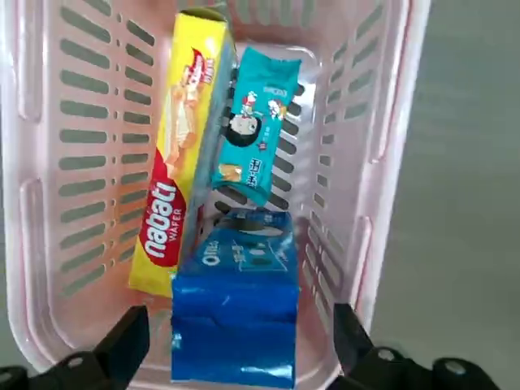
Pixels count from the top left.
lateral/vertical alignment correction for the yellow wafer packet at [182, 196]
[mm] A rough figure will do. 46 millimeters to the left, 47 millimeters up
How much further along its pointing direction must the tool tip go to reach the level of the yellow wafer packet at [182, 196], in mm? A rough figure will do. 66 millimeters
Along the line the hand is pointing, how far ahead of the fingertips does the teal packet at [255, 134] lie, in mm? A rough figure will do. 121 millimeters
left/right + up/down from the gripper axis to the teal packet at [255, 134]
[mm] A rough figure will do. 3 millimeters to the right, 93 millimeters up
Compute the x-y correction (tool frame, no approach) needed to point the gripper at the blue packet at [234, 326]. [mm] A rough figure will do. 4 millimeters to the left, 3 millimeters down
